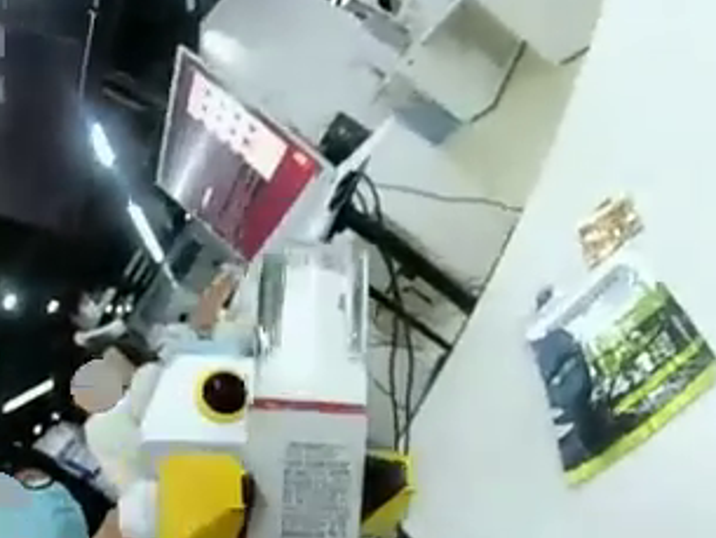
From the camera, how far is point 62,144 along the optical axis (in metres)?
0.637

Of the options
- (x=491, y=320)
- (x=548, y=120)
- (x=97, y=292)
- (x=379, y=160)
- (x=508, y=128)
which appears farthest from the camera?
(x=97, y=292)

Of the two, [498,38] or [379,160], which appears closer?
[379,160]

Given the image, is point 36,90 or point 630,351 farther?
point 36,90

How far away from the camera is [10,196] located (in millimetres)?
715

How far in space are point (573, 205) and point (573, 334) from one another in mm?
164

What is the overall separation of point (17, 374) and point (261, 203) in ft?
15.568

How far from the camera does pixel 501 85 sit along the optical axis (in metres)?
3.631

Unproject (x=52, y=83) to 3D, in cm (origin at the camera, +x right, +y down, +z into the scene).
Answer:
(-38.7, -26.9, 54.5)

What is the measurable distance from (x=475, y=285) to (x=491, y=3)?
1.776 meters

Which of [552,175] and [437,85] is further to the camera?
[437,85]

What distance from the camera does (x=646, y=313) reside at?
29.8cm

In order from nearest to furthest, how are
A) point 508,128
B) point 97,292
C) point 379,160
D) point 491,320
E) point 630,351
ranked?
point 630,351, point 491,320, point 379,160, point 508,128, point 97,292

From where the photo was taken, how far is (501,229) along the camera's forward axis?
226.5 cm

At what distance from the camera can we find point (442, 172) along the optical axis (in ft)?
6.981

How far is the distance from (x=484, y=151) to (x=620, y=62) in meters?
2.854

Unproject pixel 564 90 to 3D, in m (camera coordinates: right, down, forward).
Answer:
(1.253, -1.071, 2.641)

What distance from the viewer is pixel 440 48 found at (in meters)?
3.482

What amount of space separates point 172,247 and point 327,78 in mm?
2232

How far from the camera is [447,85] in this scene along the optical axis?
361.5 centimetres

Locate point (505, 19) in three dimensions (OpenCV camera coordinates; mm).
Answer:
(971, -1536, 2707)

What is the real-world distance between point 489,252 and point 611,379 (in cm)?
197.8

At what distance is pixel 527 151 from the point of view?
2.669m
